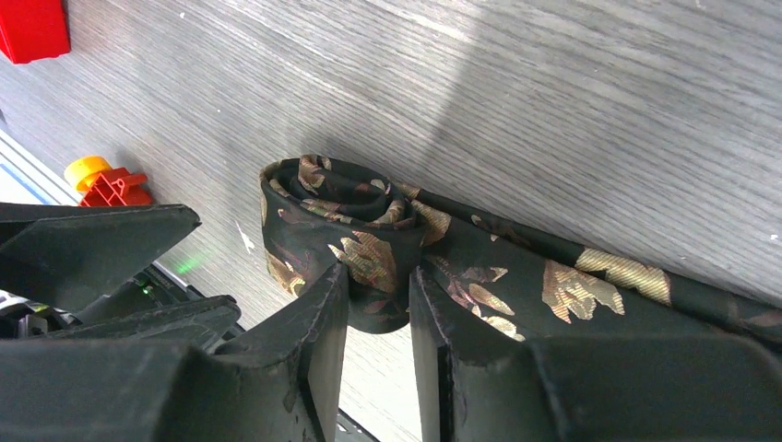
(1) Is the small roll near (337, 222) positioned less than 0.01 metres from the arm's fingertips?
Solution: no
